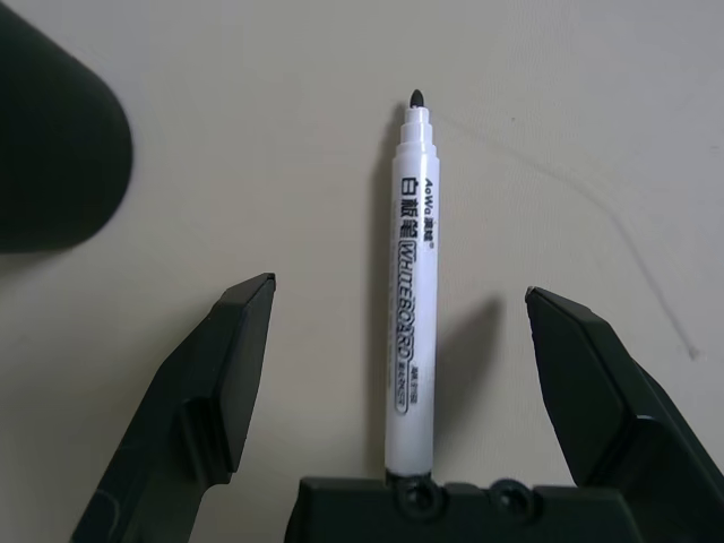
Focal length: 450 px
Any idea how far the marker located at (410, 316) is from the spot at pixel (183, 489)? The spot at pixel (183, 489) lies at a distance from the marker located at (410, 316) of about 0.073 m.
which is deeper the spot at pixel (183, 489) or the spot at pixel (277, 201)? Between the spot at pixel (183, 489) and the spot at pixel (277, 201), the greater distance from the camera belongs to the spot at pixel (277, 201).
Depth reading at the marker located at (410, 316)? By my estimate, the marker located at (410, 316) is 0.126 m from the camera.
